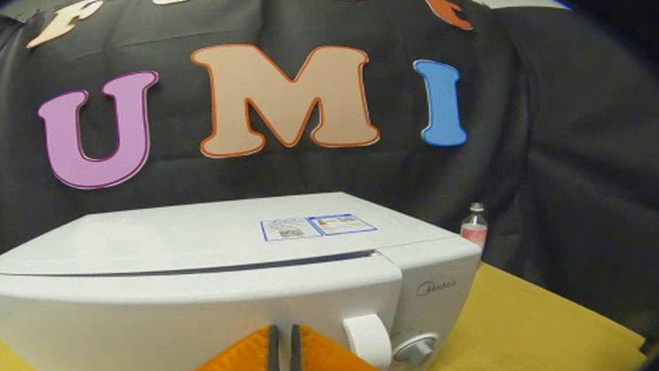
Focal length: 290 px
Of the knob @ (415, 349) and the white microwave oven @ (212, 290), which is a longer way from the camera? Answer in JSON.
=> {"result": "knob"}
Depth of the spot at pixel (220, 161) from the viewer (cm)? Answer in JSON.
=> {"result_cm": 52.8}
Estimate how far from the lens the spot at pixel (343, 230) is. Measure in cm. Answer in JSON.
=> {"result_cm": 21.7}
